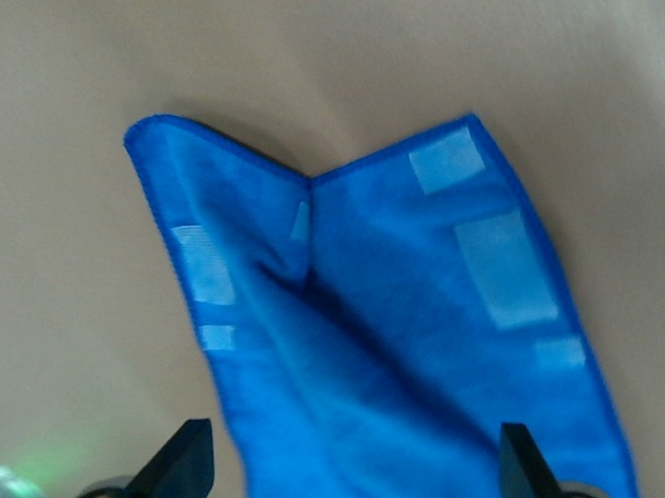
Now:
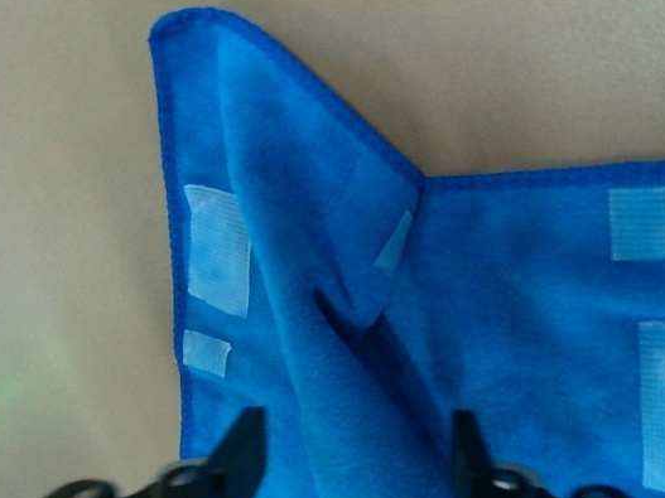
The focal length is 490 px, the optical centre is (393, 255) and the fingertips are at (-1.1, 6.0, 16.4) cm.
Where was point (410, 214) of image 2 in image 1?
[305, 203]
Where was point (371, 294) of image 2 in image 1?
[295, 257]
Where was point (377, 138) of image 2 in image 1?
[271, 164]
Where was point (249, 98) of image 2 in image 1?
[192, 163]
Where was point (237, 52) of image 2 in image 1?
[178, 137]
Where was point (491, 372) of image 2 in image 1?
[387, 287]
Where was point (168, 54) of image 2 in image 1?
[138, 149]
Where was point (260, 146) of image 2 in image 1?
[206, 189]
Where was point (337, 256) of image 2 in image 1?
[269, 241]
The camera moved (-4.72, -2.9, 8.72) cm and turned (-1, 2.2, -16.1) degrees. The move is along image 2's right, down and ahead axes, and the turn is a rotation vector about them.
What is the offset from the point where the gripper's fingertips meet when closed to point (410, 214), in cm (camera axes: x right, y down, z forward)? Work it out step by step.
In image 1: (305, 203)
Lens distortion: small
With the camera's turn undone = (305, 203) rotated by (1, -2.2, 16.1) degrees = (305, 169)
Shift in x = 305 - 410 = -105 px
Pixels from centre = 305 - 393 = -88 px
Depth = (focal length * move right - pixels from centre * move ahead) / shift = (490 * (-4.72) - (-88) * 8.72) / (-105) = (-2312.8 - (-767.36)) / (-105) = -1545.44 / (-105) = 14.7 cm
Right of the camera = (x - centre x) * depth / focal length = (410 - 393) * 14.7 / 490 = 0.5 cm
Down from the camera = (y - centre y) * depth / focal length = (214 - 255) * 14.7 / 490 = -1.2 cm
Offset = (right, down, depth) - fingertips = (0.5, -1.2, 14.7) - (-1.1, 6.0, 16.4) = (1.6, -7.2, -1.7) cm
Between the fingers? no
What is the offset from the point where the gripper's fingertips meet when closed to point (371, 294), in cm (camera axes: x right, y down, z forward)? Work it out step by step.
In image 1: (295, 257)
Lens distortion: small
With the camera's turn undone = (295, 257) rotated by (1, -2.2, 16.1) degrees = (280, 218)
Shift in x = 280 - 371 = -91 px
Pixels from centre = 280 - 393 = -113 px
Depth = (focal length * move right - pixels from centre * move ahead) / shift = (490 * (-4.72) - (-113) * 8.72) / (-91) = (-2312.8 - (-985.36)) / (-91) = -1327.44 / (-91) = 14.6 cm
Right of the camera = (x - centre x) * depth / focal length = (371 - 393) * 14.6 / 490 = -0.7 cm
Down from the camera = (y - centre y) * depth / focal length = (294 - 255) * 14.6 / 490 = 1.2 cm
Offset = (right, down, depth) - fingertips = (-0.7, 1.2, 14.6) - (-1.1, 6.0, 16.4) = (0.4, -4.8, -1.8) cm
Between the fingers? no
